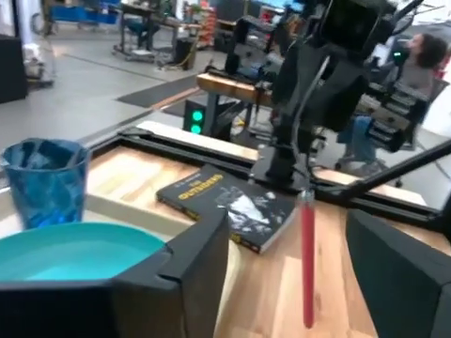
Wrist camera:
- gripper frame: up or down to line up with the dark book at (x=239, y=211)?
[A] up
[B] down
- B
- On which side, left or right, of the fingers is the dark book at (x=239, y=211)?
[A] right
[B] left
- B
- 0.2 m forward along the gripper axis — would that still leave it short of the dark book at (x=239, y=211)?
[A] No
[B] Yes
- B
